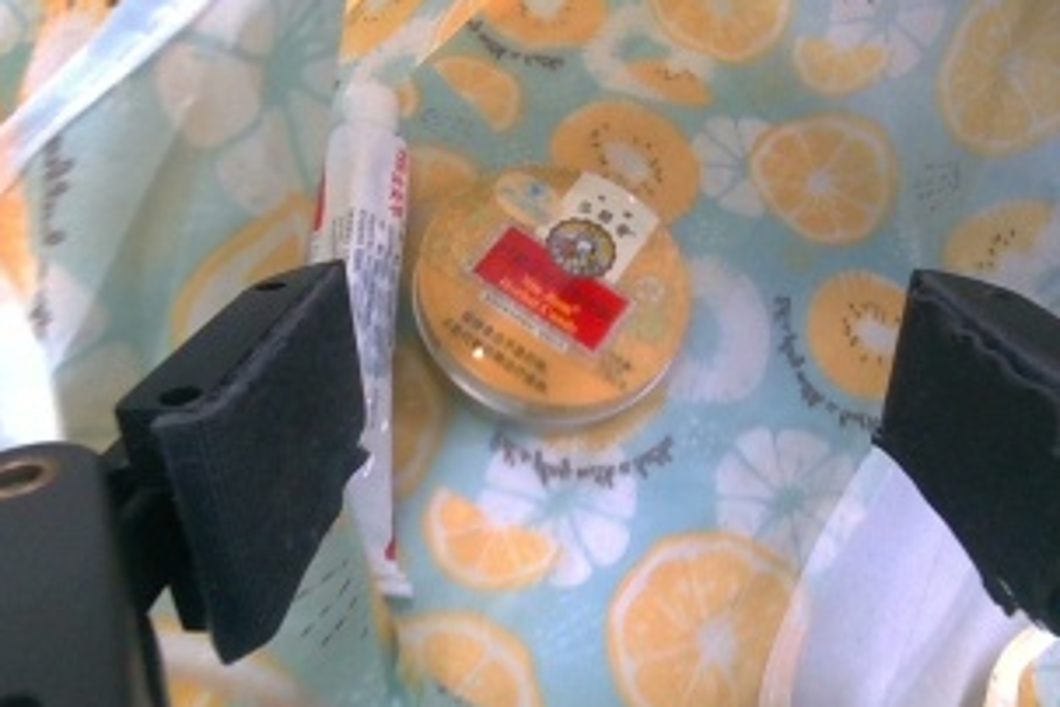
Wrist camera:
Would the robot find the round tin at pixel (550, 292) narrow enough for its fingers, which open to 0.15 m?
[A] Yes
[B] No
A
If you use the round tin at pixel (550, 292) as a reference, is the white tube on the left or the right in the photo?
[A] right
[B] left
B
